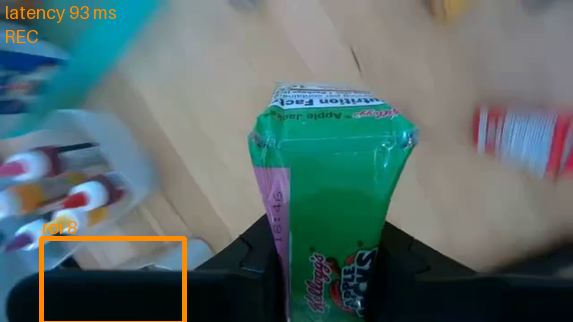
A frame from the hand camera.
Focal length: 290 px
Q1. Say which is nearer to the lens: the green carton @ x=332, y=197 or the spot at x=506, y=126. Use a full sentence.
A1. Of the green carton @ x=332, y=197 and the spot at x=506, y=126, the shallower in depth is the green carton @ x=332, y=197.

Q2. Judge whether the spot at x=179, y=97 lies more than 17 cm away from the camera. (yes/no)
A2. yes

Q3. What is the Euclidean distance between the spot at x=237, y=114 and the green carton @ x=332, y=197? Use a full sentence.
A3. A straight line from the spot at x=237, y=114 to the green carton @ x=332, y=197 would be 29.0 cm long.

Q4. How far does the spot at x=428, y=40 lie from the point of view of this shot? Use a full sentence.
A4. From the viewpoint of this photo, the spot at x=428, y=40 is 29.3 cm away.

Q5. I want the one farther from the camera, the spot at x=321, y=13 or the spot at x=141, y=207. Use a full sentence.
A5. Of the spot at x=321, y=13 and the spot at x=141, y=207, the more remote from the camera is the spot at x=141, y=207.

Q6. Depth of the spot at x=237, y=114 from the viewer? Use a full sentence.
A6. From the viewpoint of this photo, the spot at x=237, y=114 is 33.9 cm away.

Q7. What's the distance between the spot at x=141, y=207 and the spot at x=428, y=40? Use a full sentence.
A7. The spot at x=141, y=207 and the spot at x=428, y=40 sit about 39.8 cm from each other.

